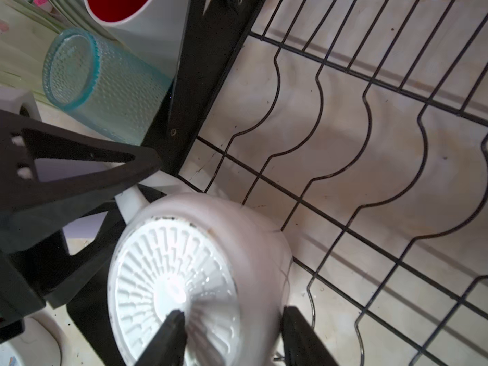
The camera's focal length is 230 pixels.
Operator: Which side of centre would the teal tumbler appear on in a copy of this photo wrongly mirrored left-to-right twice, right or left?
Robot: left
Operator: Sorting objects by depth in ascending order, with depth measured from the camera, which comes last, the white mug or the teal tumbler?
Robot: the teal tumbler
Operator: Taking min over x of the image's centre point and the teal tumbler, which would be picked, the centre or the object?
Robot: the object
